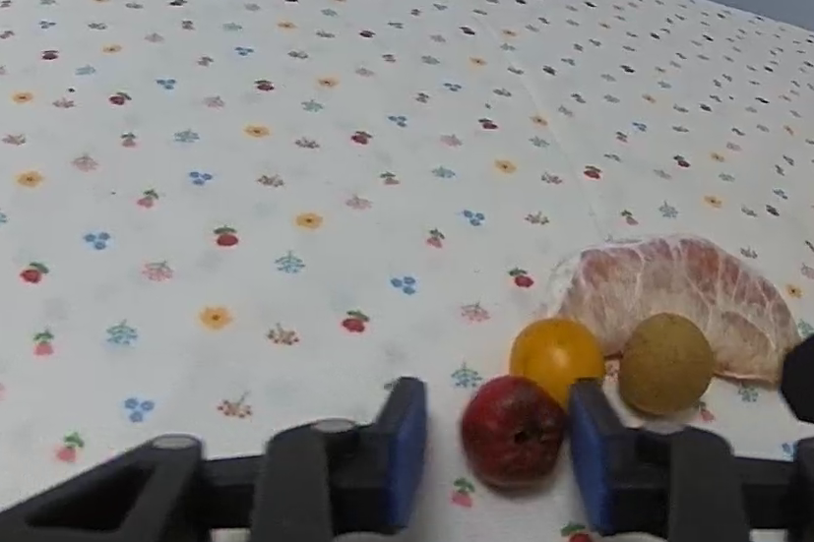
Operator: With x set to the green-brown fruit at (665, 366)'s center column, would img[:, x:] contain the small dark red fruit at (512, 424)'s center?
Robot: No
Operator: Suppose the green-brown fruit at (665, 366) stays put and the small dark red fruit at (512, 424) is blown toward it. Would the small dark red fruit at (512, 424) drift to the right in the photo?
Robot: Yes
